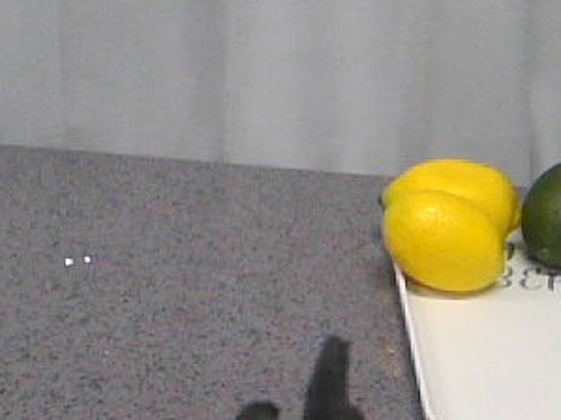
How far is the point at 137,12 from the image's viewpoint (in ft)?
2.255

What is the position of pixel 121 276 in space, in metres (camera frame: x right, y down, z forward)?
(-0.097, 0.041, 0.563)

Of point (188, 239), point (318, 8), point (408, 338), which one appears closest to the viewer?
point (408, 338)

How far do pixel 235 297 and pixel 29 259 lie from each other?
132mm

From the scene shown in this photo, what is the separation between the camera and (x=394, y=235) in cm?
54.9

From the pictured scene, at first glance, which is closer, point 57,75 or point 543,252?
point 543,252

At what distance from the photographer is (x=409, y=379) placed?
0.483m

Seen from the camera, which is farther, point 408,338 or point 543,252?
point 543,252

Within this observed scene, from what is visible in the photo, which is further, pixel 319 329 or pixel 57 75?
pixel 57 75

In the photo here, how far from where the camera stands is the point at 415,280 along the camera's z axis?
55.9 centimetres

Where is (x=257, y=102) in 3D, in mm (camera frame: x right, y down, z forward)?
(-17, -84, 722)

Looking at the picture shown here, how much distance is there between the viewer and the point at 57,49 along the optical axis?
2.294 ft

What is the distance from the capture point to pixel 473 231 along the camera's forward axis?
21.19 inches

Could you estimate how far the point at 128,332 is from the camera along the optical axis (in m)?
0.506

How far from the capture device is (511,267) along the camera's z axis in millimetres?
602

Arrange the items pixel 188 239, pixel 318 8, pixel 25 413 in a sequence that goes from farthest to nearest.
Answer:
pixel 318 8
pixel 188 239
pixel 25 413

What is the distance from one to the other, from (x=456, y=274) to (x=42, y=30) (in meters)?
0.359

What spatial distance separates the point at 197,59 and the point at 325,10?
102mm

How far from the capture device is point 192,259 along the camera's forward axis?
0.589 m

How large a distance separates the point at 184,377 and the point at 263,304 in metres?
0.086

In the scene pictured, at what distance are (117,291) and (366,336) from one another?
15.0 cm

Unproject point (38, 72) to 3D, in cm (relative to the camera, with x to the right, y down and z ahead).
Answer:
(-18.2, -10.3, 70.8)
